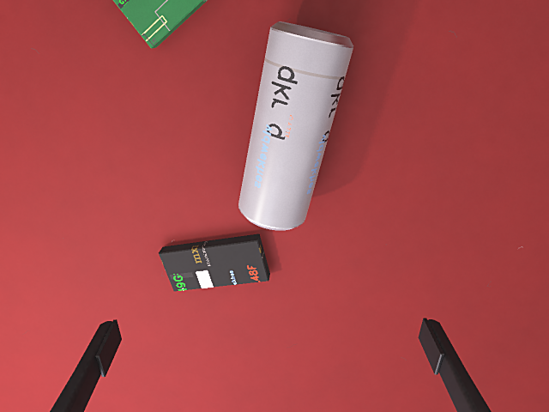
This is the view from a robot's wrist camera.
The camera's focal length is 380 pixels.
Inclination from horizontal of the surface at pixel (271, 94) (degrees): 39
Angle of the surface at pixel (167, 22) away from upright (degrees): 90
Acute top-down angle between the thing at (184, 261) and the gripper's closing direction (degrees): 12
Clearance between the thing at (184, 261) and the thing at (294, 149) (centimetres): 4
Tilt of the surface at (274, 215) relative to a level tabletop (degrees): 6
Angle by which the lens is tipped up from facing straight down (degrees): 27
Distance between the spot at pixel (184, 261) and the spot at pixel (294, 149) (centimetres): 16
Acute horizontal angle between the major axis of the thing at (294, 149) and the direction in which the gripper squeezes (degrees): 79
